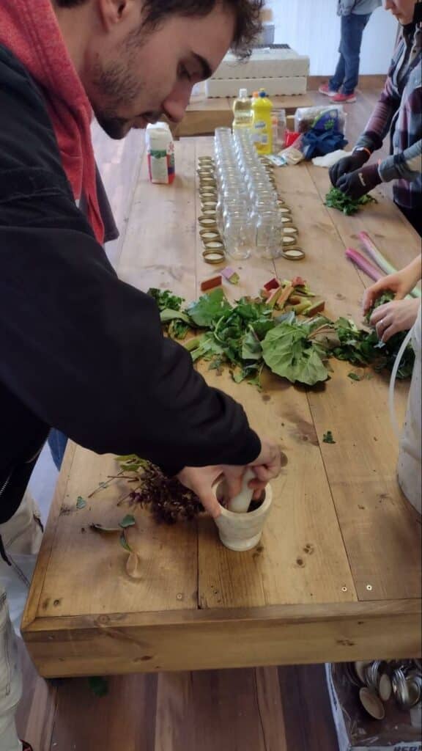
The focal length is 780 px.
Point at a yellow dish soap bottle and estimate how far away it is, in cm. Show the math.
Location: (262, 123)
Endpoints: (261, 89), (264, 153)
Span in pixels = √((264 − 261)² + (153 − 89)²) = 64 px
Actual span ≈ 25.3 cm
Distance from the camera = focal length × actual span / span in pixels = 780 × 25.3 / 64 = 308.3 cm
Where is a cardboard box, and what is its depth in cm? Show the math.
Location: (255, 86)
Endpoints: (206, 87), (305, 85)
Span in pixels = √((305 − 206)² + (87 − 85)²) = 99 px
Actual span ≈ 48.5 cm
Distance from the camera = focal length × actual span / span in pixels = 780 × 48.5 / 99 = 382.1 cm
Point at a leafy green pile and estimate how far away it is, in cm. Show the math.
Location: (275, 339)
Endpoints: (163, 323), (413, 360)
Span in pixels = √((413 − 163)² + (360 − 323)²) = 253 px
Actual span ≈ 65.3 cm
Distance from the camera = focal length × actual span / span in pixels = 780 × 65.3 / 253 = 201.3 cm
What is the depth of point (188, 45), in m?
1.531
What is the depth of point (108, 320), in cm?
137.4
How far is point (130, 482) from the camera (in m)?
1.753
